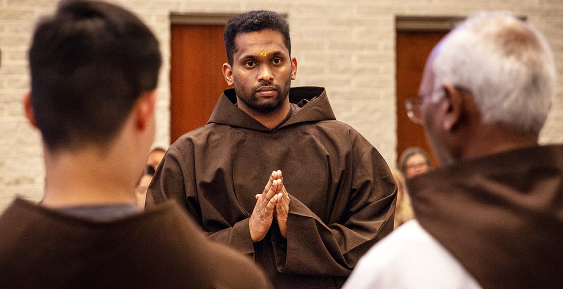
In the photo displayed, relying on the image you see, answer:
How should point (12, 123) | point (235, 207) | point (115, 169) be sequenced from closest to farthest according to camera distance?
point (115, 169)
point (235, 207)
point (12, 123)

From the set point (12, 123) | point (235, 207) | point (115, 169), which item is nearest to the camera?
point (115, 169)

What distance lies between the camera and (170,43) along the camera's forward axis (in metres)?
9.87

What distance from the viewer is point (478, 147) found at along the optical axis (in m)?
2.33

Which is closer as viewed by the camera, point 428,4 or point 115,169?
point 115,169

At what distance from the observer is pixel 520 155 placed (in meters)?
2.27

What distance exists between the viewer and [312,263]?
4746 millimetres

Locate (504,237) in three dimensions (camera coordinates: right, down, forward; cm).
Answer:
(39, 16, 217)

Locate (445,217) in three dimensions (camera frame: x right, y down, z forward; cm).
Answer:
(30, 13, 224)

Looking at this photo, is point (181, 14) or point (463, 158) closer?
point (463, 158)

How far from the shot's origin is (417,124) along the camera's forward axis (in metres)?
10.5

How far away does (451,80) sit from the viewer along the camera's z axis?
7.65ft

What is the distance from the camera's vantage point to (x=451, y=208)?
2253 mm

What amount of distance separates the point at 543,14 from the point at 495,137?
8.24 m

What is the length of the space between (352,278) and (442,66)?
17.5 inches

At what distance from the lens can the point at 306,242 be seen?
186 inches

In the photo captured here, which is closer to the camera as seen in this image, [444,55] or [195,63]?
[444,55]

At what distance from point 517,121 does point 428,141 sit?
313 millimetres

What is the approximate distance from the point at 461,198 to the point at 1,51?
7598 millimetres

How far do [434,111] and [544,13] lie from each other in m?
8.17

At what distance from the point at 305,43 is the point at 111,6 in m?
7.70

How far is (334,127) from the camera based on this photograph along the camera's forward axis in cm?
529

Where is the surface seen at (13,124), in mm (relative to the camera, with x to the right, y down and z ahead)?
(-2045, -156, 9402)
